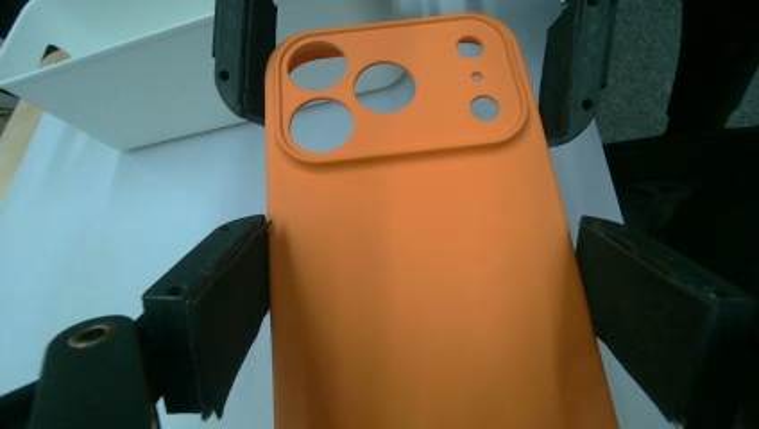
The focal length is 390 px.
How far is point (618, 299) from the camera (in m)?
0.073
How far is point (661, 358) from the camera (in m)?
0.063
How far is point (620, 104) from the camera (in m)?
0.949
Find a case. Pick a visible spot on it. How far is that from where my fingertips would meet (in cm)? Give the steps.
Where the fingertips would meet: at (412, 240), depth ≈ 11.4 cm
Case: at (421, 269), depth ≈ 8.6 cm
Ahead = object depth − fingertip depth = 8.6 − 11.4 = -2.8 cm
Right of the fingertips ≈ 0.0 cm
Down from the fingertips ≈ 0.5 cm
Straight-line distance = √(ahead² + right² + down²) = √((-2.8)² + 0.0² + 0.5²) = 2.8 cm
